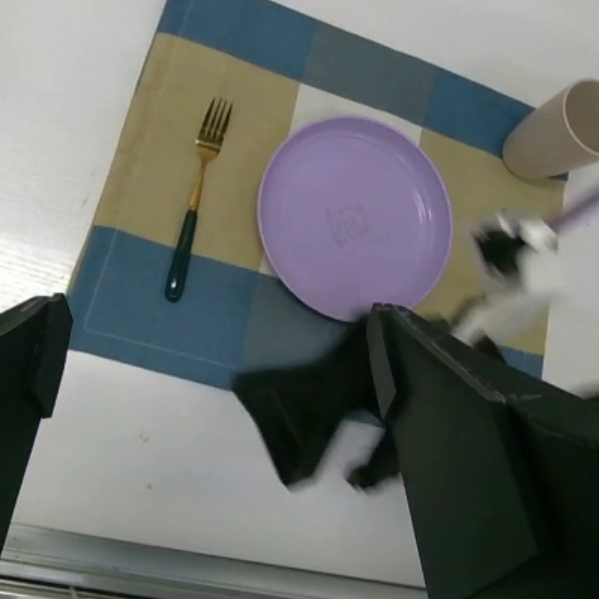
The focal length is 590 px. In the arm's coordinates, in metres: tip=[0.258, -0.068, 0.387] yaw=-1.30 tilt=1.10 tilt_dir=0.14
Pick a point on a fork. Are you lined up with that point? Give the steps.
Fork: pixel (213, 129)
Where the gripper would land if it went straight down: (118, 351)
Gap right in the image ≈ 0.077 m
Gap up in the image ≈ 0.208 m
Image right, in the arm's axes = (cos(yaw), sin(yaw)) = (cos(-1.30), sin(-1.30)) = (0.267, -0.964)
Image up, in the arm's axes = (-sin(yaw), cos(yaw)) = (0.964, 0.267)
Move = gap right × image right + gap up × image up = 0.077 × (0.267, -0.964) + 0.208 × (0.964, 0.267) = (0.221, -0.019) m
New position = tip + move = (0.258, -0.068) + (0.221, -0.019) = (0.479, -0.087) m
Length of the move = √(0.221² + (-0.019)²) = 0.222 m
Lined up (within 0.02 m)? 0.222 ≥ 0.02, so no
